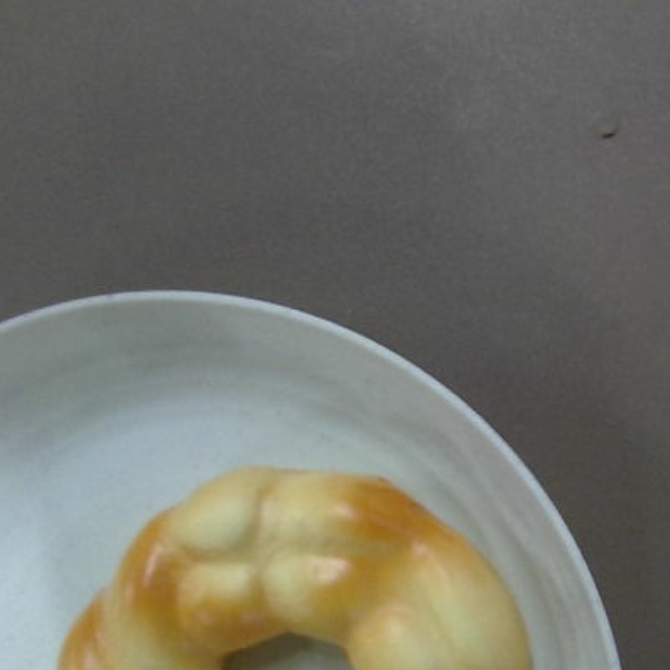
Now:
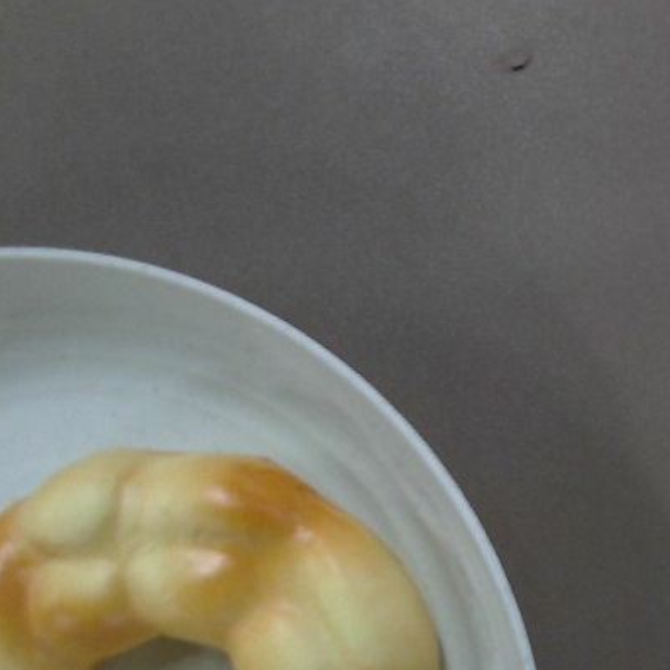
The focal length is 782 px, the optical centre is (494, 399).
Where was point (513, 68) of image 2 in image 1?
[603, 136]
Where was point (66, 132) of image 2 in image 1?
[202, 183]
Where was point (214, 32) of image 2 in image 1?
[335, 97]
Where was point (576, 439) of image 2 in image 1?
[653, 467]
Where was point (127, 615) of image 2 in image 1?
[263, 613]
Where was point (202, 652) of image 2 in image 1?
[314, 648]
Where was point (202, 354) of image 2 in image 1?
[326, 385]
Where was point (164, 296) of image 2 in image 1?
[299, 335]
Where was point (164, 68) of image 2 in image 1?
[291, 128]
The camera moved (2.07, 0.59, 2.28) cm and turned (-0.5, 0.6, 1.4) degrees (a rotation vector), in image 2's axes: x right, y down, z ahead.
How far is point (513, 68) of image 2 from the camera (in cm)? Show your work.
Same point in image 1: (603, 136)
Lens distortion: small
Corrected for the turn = (603, 136) rotated by (0.5, -0.6, -1.4) degrees = (588, 126)
Parallax in x = 588 − 513 = 75 px
Pixels from centre = 588 − 494 = 94 px
Depth = (focal length × move right − pixels from centre × move ahead) / parallax = (782 × 2.07 − 94 × 2.28) / 75 = (1618.74 − 214.32) / 75 = 1404.42 / 75 = 18.7 cm
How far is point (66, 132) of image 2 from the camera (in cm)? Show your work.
Same point in image 1: (202, 183)
Lens distortion: small
Corrected for the turn = (202, 183) rotated by (0.5, -0.6, -1.4) degrees = (187, 182)
Parallax in x = 187 − 66 = 121 px
Pixels from centre = 187 − 494 = -307 px
Depth = (focal length × move right − pixels from centre × move ahead) / parallax = (782 × 2.07 − (-307) × 2.28) / 121 = (1618.74 − (-699.96)) / 121 = 2318.7 / 121 = 19.2 cm
